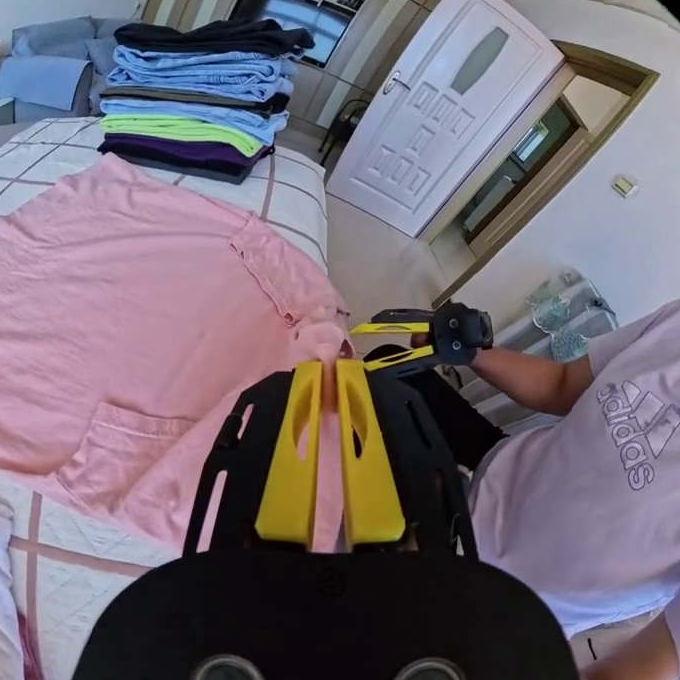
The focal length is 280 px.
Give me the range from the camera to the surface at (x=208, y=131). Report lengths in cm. 40.8 cm
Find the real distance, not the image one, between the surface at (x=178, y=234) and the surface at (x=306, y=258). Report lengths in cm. 20.4 cm
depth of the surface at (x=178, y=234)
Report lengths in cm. 35.5 cm
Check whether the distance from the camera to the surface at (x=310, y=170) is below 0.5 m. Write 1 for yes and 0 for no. 0
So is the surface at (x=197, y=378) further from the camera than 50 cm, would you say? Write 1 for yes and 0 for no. 0
